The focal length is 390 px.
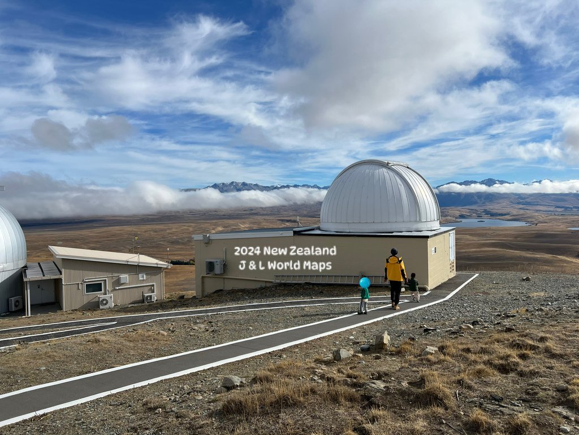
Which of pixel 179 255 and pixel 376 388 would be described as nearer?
pixel 376 388

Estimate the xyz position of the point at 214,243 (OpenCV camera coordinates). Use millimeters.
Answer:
(-4264, 1453, 21922)

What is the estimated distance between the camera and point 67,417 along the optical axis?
16.2ft

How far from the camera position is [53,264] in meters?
26.5

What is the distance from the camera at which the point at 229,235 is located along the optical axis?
70.2 ft

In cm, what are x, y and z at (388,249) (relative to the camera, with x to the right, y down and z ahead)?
(454, 147, 1788)

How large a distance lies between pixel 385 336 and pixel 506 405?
3097mm

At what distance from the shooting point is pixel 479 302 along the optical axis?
42.5 ft

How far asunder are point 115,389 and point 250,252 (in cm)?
1506

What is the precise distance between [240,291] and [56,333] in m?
9.14

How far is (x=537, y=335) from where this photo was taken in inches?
276

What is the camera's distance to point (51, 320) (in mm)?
16891

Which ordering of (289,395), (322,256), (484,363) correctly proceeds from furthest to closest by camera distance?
(322,256)
(484,363)
(289,395)

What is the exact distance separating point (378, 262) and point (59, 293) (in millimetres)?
18785

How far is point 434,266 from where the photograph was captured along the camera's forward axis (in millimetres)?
18219

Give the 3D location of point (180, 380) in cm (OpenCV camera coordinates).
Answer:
(-175, 259, 619)

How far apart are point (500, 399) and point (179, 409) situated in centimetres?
386

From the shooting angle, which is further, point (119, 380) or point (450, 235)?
point (450, 235)

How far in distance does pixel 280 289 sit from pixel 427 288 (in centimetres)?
687

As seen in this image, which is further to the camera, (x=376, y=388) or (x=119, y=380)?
(x=119, y=380)

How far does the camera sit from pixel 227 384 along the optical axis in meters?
5.51

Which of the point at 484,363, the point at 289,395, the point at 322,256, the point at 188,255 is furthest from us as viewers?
the point at 188,255

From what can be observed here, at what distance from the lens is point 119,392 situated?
5766 mm
